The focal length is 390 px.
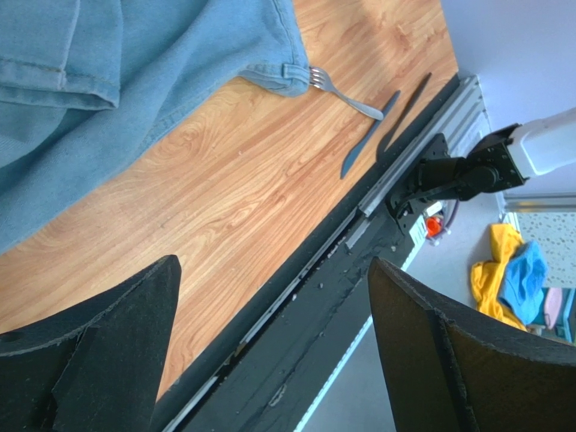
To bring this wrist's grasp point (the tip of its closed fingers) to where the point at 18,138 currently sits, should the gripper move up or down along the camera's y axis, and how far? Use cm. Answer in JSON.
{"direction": "up", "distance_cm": 6.6}

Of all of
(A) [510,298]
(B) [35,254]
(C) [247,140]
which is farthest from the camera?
(A) [510,298]

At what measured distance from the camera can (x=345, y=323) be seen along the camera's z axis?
48.7 centimetres

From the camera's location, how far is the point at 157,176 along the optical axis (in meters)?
0.324

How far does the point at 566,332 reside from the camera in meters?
3.478

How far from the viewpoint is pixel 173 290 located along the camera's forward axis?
0.452 feet

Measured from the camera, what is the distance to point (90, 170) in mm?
260

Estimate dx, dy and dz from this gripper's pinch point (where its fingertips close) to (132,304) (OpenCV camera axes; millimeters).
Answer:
(-35, 2, -51)

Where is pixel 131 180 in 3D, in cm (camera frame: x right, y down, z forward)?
(-12.6, -2.9, 30.8)

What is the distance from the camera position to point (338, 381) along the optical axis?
47.9 centimetres

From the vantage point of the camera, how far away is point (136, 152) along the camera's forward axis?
11.87 inches

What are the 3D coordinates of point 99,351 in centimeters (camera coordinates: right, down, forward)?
(-4.0, 2.9, 8.0)

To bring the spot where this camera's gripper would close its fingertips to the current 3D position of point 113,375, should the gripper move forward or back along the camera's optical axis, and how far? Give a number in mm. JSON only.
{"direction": "back", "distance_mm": 62}

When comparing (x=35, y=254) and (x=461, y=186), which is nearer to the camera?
(x=35, y=254)

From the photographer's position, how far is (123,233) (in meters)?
0.304

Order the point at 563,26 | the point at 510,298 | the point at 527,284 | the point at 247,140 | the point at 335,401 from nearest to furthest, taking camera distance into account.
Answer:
the point at 247,140 → the point at 335,401 → the point at 563,26 → the point at 510,298 → the point at 527,284

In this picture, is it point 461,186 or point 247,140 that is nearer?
point 247,140

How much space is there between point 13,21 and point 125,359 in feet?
0.780

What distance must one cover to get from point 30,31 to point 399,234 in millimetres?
487

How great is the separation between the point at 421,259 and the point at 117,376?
0.587 meters

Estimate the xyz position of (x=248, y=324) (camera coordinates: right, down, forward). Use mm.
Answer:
(-42, 113, 403)

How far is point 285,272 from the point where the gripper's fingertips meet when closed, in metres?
0.284

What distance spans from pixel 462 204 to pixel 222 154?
523 millimetres

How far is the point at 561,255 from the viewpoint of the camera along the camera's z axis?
232.5cm

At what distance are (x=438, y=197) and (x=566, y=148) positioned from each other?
17.3 cm

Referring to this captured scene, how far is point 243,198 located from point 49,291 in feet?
0.610

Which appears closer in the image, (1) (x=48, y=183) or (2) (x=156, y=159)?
(1) (x=48, y=183)
